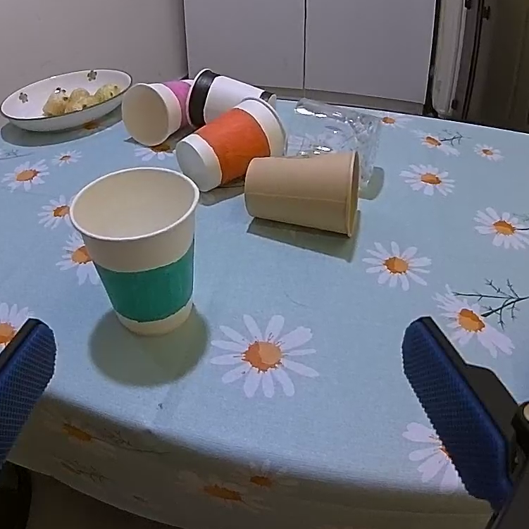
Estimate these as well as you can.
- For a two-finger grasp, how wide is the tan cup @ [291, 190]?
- Probably around 2.1 in.
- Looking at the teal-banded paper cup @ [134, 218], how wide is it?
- 2.4 in or so.
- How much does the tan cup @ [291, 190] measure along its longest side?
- I make the tan cup @ [291, 190] about 3.6 in.
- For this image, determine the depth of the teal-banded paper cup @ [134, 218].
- I'd say 11.0 in.
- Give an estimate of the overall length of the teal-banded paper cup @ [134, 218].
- It's about 4.1 in long.
